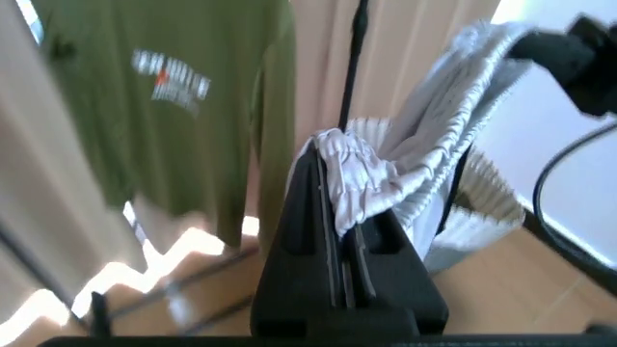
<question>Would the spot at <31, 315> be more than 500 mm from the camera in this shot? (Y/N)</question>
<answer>Y</answer>
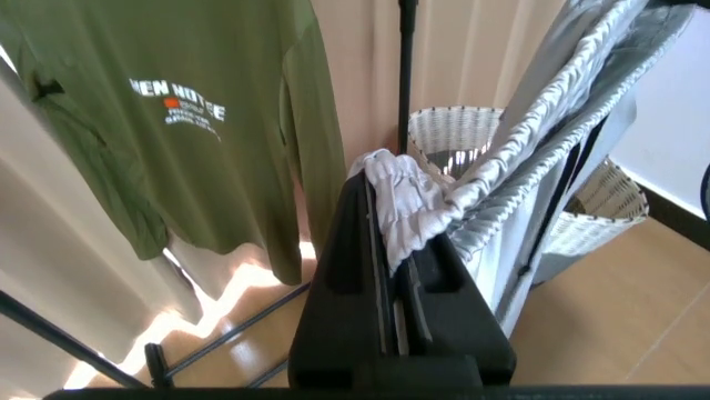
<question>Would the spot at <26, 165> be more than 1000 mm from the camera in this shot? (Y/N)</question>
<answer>N</answer>
